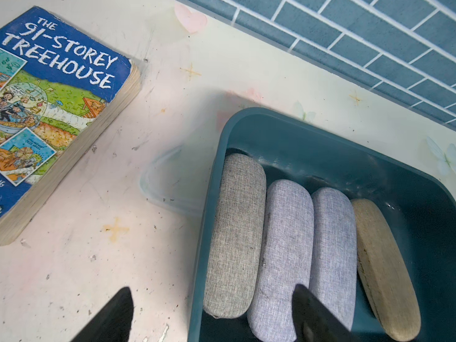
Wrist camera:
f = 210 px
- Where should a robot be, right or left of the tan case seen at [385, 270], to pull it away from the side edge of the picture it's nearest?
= left
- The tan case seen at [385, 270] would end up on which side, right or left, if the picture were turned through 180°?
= left
